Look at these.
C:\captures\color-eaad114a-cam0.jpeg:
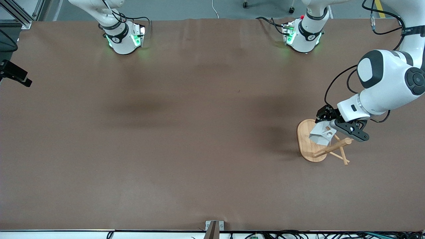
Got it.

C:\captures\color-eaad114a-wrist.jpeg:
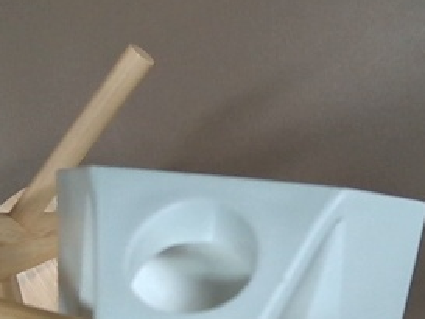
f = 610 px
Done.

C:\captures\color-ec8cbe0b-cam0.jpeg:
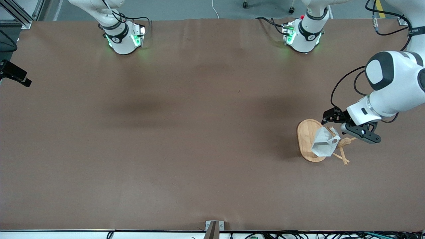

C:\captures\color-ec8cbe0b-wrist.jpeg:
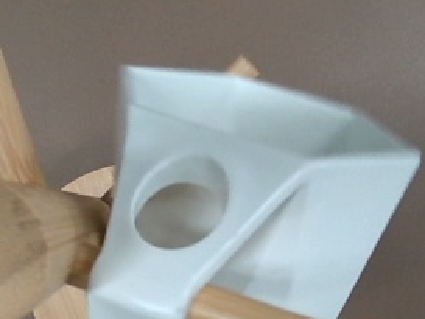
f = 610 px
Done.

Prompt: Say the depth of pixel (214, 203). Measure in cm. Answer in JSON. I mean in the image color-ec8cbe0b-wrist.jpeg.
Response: {"estimate_cm": 12.7}

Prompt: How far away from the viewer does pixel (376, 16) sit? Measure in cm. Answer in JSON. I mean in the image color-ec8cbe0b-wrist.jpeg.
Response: {"estimate_cm": 40.5}

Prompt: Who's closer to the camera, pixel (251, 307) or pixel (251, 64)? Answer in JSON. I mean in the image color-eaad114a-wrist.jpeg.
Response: {"estimate": "pixel (251, 307)"}

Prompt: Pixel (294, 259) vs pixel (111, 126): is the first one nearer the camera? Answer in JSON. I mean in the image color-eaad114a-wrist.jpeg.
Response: {"estimate": true}

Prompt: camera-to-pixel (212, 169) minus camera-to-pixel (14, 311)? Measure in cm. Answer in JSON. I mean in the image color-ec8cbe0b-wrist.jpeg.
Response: {"estimate_cm": 3.4}

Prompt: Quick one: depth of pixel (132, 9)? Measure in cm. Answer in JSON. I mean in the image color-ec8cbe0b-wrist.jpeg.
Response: {"estimate_cm": 39.2}

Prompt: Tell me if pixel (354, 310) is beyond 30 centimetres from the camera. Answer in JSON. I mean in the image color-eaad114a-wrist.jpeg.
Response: {"estimate": false}

